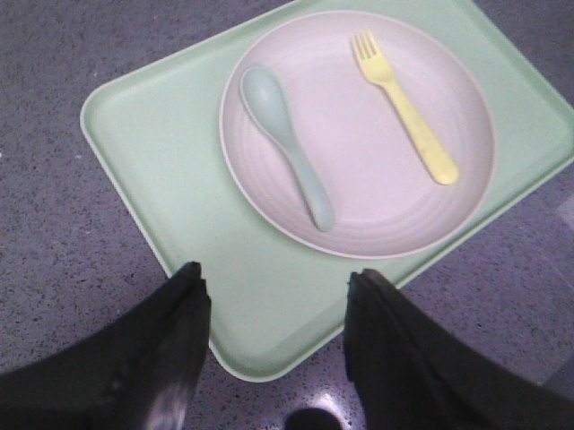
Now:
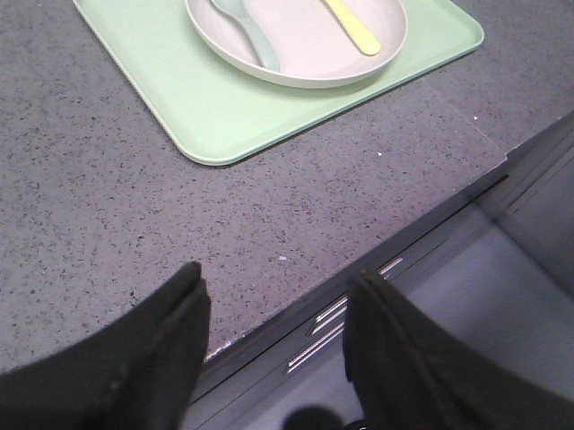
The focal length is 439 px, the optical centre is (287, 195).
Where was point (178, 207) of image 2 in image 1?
out of view
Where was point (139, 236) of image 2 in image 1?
out of view
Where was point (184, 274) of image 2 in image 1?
on the gripper
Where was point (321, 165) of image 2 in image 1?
hidden
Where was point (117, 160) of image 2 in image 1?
hidden
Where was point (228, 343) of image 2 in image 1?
out of view
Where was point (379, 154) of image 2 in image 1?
hidden
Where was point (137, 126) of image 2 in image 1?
hidden
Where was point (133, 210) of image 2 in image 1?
out of view
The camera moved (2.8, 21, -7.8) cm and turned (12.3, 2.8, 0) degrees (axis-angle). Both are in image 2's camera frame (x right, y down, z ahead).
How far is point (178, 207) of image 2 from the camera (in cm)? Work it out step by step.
In image 1: out of view, so can't triangulate
Depth: about 32.8 cm
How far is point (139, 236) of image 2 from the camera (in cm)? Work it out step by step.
In image 1: out of view, so can't triangulate
Depth: about 31.1 cm
